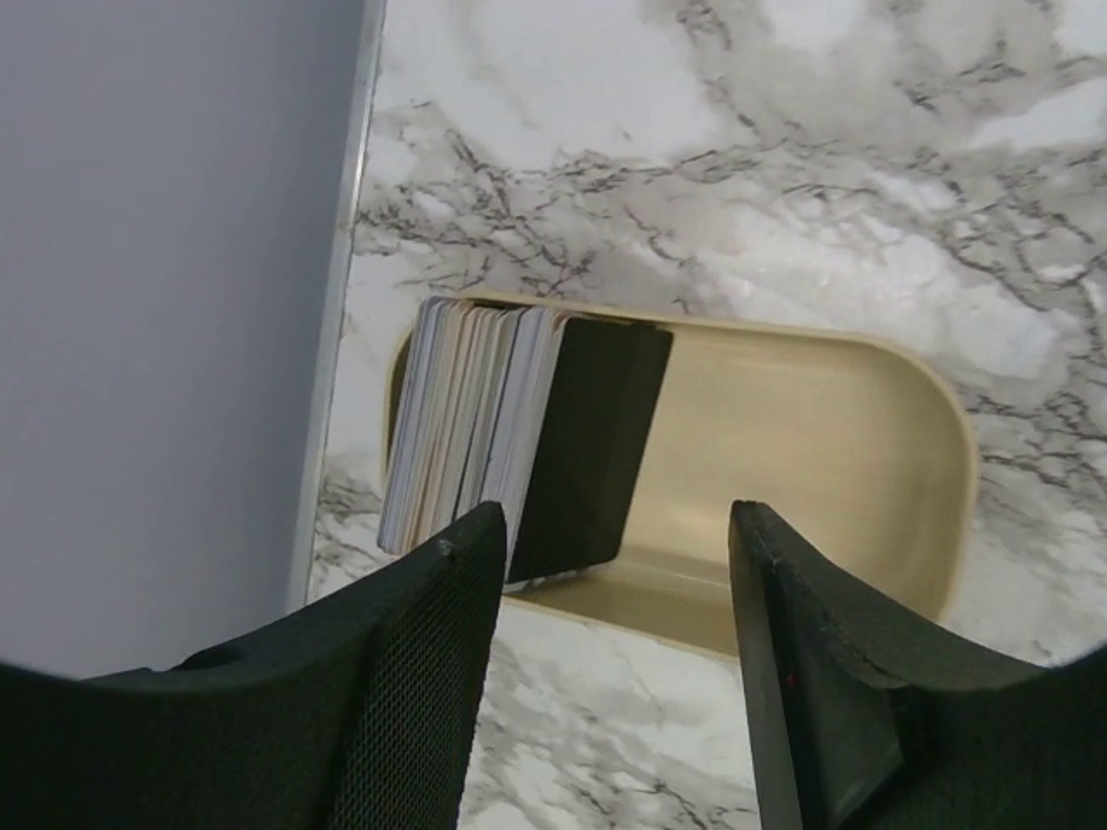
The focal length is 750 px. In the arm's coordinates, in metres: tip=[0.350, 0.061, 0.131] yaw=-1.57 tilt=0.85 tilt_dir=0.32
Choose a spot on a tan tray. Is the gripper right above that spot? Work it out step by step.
Tan tray: pixel (806, 422)
Going straight down, the gripper lands at: (744, 452)
Offset right in the image ~ 0.021 m
Offset up in the image ~ 0.010 m
Image right, in the arm's axes = (cos(yaw), sin(yaw)) = (cos(-1.57), sin(-1.57)) = (0.001, -1.000)
Image up, in the arm's axes = (-sin(yaw), cos(yaw)) = (1.000, 0.001)
Move = offset right * image right + offset up * image up = 0.021 * (0.001, -1.000) + 0.010 * (1.000, 0.001) = (0.010, -0.021) m
Goal = tip + move = (0.350, 0.061) + (0.010, -0.021) = (0.360, 0.040) m
Distance to move = sqrt(0.010**2 + (-0.021)**2) = 0.023 m
Lined up (within 0.02 m)? 0.023 >= 0.02, so no
